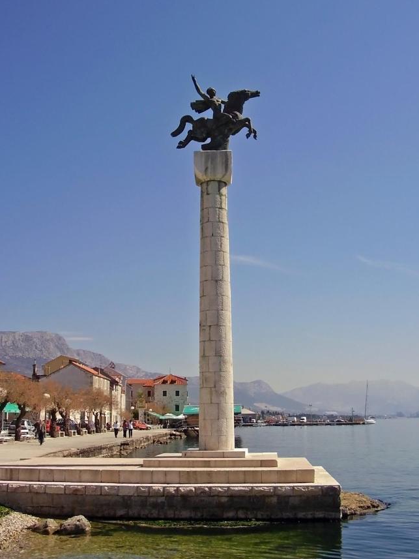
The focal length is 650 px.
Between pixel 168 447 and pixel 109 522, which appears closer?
pixel 109 522

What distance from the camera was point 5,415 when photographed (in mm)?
77918

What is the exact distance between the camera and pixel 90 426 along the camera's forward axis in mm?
71992

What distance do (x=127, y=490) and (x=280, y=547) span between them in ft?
17.2

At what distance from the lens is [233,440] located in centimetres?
2318

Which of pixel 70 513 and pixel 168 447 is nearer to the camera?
pixel 70 513

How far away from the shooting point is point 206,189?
2393 cm

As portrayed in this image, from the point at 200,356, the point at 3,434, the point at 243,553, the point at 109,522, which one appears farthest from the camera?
the point at 3,434

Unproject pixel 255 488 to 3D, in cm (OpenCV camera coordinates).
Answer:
(135, 616, 1903)

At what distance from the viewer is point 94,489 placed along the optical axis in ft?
64.3

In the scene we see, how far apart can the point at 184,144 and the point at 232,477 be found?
12797 millimetres

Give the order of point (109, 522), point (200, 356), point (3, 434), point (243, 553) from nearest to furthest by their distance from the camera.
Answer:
point (243, 553), point (109, 522), point (200, 356), point (3, 434)

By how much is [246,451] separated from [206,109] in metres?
13.1

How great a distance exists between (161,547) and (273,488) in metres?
4.05

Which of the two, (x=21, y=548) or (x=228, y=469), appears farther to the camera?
(x=228, y=469)

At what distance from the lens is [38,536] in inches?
690

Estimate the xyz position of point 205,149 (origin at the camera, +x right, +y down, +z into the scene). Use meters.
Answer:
(-0.15, -5.00, 24.86)

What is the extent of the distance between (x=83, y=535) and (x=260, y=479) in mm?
5464

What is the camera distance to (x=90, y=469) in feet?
66.8

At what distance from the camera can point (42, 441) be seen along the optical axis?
44.8 m

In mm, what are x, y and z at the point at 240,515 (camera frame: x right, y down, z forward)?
(918, 6924, 18914)

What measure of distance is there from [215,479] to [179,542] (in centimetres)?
299

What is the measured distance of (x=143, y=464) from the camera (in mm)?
21929
